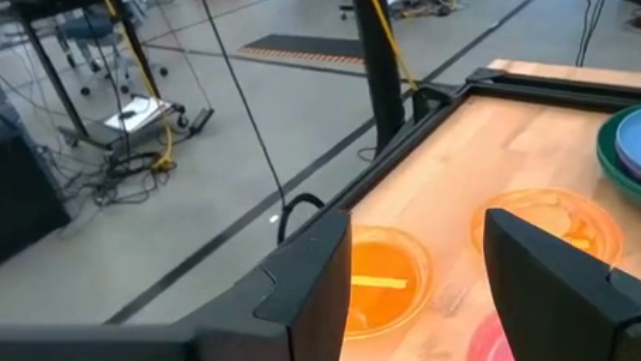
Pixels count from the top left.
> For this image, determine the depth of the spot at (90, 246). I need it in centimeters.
approx. 226.3 centimeters
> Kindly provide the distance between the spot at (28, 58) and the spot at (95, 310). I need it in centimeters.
approx. 290.4 centimeters
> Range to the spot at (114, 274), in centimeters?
approx. 204.2 centimeters
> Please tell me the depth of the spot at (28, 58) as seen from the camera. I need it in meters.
approx. 3.894 meters
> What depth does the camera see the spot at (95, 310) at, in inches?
approx. 74.1 inches
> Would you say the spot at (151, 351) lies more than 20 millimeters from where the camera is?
yes
